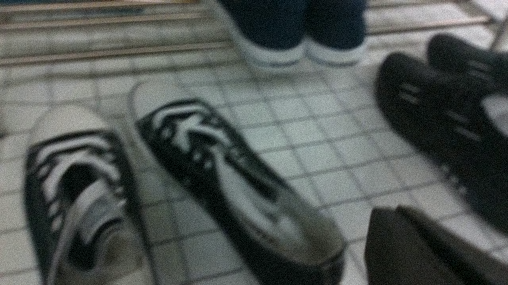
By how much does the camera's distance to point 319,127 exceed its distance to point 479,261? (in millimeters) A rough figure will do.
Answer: 333 mm.
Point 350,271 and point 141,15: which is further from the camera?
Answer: Point 141,15.
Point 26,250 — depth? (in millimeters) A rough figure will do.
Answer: 286 mm.
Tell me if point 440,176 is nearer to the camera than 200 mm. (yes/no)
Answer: No.
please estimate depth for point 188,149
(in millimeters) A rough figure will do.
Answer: 292 mm.
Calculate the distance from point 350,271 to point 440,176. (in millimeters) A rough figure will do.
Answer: 162 mm.
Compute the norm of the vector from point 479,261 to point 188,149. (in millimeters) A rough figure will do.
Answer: 235 mm.
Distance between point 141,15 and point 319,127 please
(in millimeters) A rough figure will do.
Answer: 303 mm.
